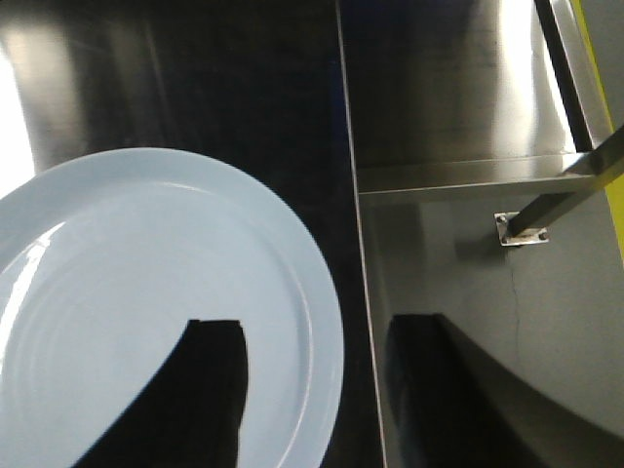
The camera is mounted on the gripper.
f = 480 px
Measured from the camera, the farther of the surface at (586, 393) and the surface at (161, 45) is the surface at (586, 393).
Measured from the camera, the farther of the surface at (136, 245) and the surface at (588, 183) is the surface at (588, 183).
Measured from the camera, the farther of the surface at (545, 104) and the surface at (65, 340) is the surface at (545, 104).
